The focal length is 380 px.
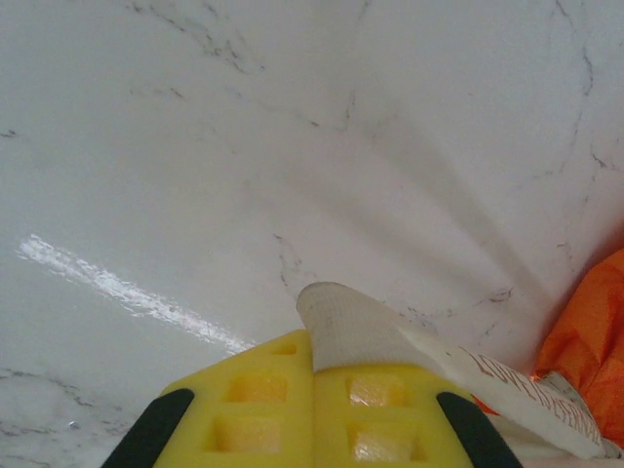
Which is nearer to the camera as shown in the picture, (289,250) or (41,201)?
(41,201)

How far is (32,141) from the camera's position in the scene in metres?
0.093

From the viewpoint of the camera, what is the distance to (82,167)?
99mm

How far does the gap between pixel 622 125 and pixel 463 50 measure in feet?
0.295

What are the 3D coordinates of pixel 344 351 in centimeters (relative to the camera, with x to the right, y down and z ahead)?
(0.7, 2.4, 7.8)

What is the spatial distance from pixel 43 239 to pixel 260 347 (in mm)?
70

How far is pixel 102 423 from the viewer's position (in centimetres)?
13.4

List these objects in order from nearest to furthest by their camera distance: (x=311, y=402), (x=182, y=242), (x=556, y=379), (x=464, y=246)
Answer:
(x=311, y=402)
(x=182, y=242)
(x=464, y=246)
(x=556, y=379)

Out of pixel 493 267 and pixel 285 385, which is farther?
pixel 493 267

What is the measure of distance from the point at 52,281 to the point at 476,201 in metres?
0.146

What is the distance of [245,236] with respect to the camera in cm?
12.2

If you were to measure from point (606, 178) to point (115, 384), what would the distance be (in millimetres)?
216

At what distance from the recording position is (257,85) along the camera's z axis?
105 mm

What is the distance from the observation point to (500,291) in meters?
0.175

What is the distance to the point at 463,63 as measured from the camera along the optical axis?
12.2 cm

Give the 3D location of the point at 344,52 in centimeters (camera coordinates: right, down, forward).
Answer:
(1.0, -5.1, 10.9)

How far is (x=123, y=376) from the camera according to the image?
0.129 meters

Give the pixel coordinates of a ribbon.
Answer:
(363, 330)
